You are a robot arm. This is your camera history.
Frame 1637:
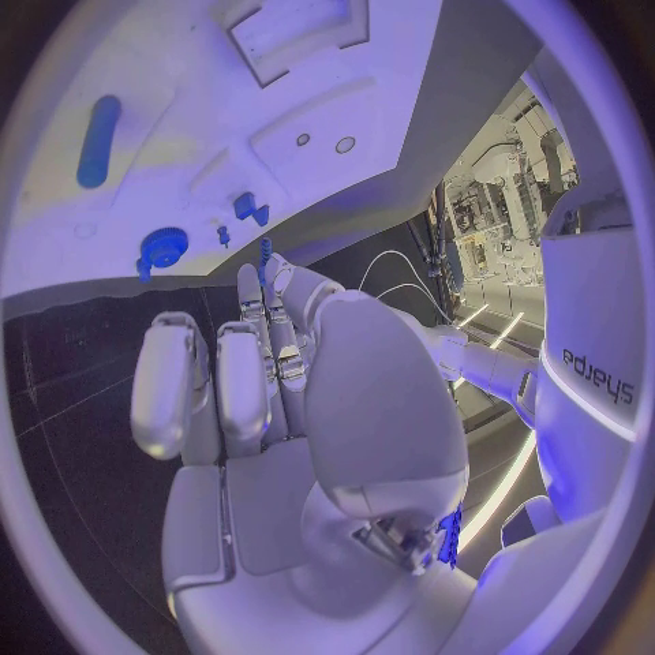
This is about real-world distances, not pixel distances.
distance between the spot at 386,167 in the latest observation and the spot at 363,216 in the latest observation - 7.4 inches
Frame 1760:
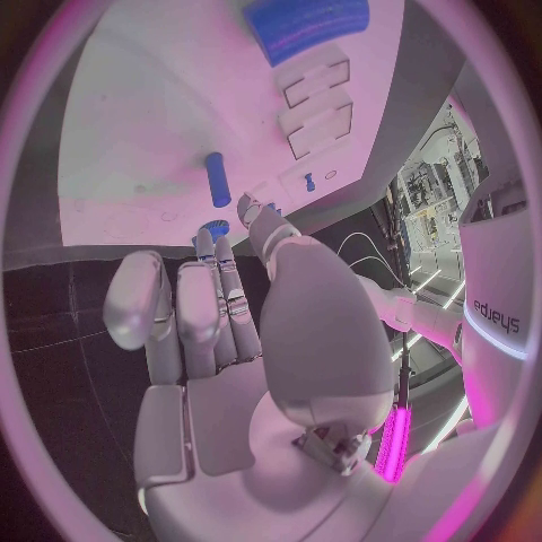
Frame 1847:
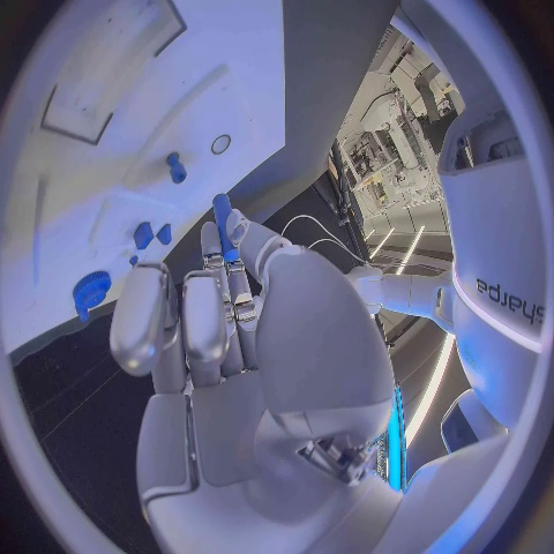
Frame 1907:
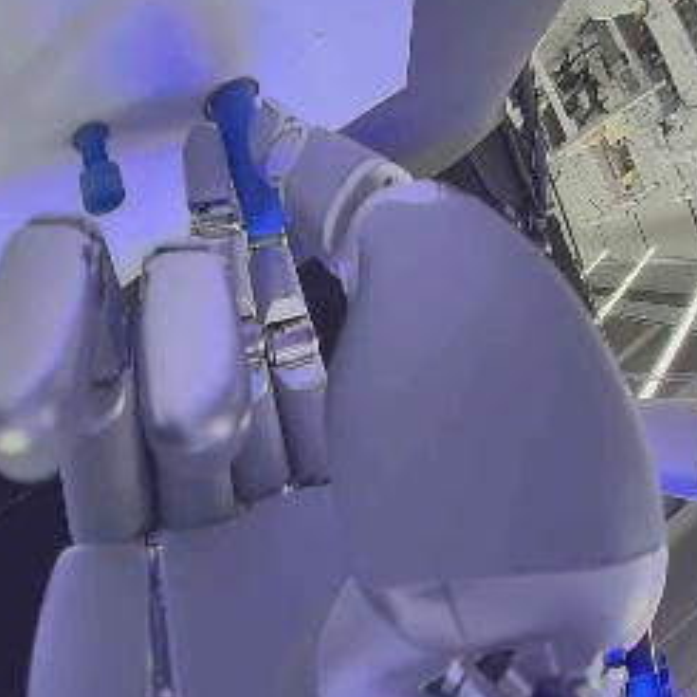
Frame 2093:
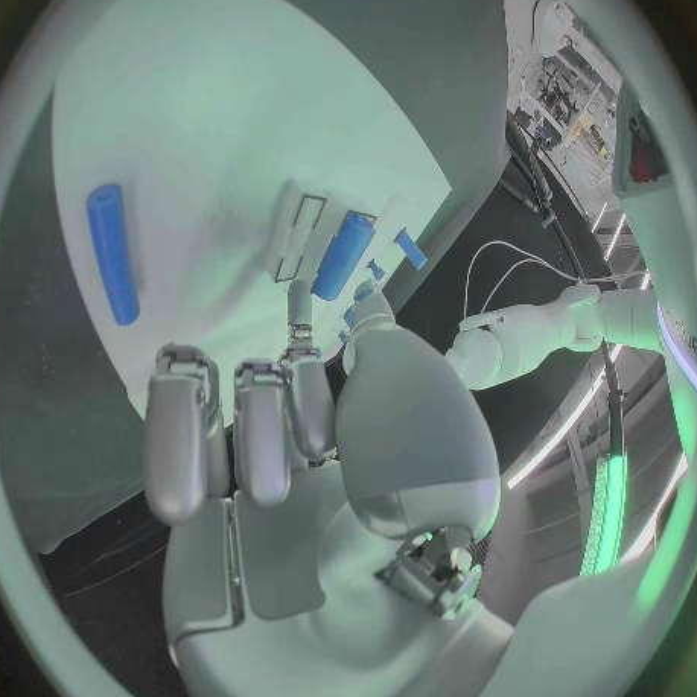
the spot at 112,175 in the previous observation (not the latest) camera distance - 3.7 inches
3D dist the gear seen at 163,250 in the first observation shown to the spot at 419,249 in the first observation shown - 30.4 inches
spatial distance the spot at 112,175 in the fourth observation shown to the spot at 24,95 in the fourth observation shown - 1.2 inches
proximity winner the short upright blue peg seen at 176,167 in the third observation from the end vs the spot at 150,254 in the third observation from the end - the short upright blue peg seen at 176,167 in the third observation from the end
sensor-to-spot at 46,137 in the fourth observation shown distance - 3.3 inches
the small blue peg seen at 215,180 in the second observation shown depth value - 4.4 inches
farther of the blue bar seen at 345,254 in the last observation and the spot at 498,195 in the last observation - the spot at 498,195 in the last observation
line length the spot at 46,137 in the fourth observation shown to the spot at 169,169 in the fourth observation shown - 2.4 inches
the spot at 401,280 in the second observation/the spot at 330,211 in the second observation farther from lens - the spot at 401,280 in the second observation
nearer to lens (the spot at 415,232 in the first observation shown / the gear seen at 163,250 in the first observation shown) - the gear seen at 163,250 in the first observation shown
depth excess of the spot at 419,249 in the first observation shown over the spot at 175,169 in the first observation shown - 21.6 inches
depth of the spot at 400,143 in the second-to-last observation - 12.4 inches
